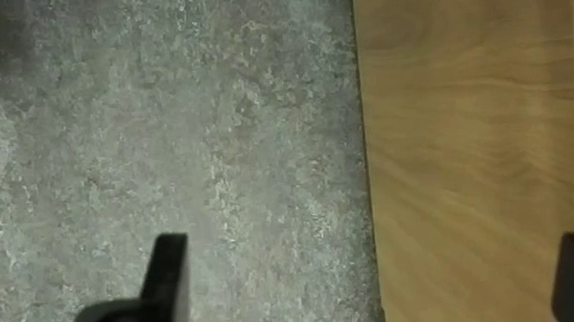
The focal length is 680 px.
Relative to the camera, the surface at 22,151 sits at a depth of 96cm.
Out of the surface at 291,274 and the surface at 463,110, the one further from the camera is the surface at 291,274.
The z-distance from the camera to the surface at 106,29 is 95cm.
The distance between the lens and the surface at 185,212 is 100cm.
The surface at 48,205 has a depth from the camera of 98cm.
The distance between the camera and the surface at 318,125 comes out to 100cm.
The direct distance between the surface at 48,205 and the surface at 22,151 works out to 9cm.
Measured point to point, the surface at 463,110 and the surface at 185,212 are 56cm apart.
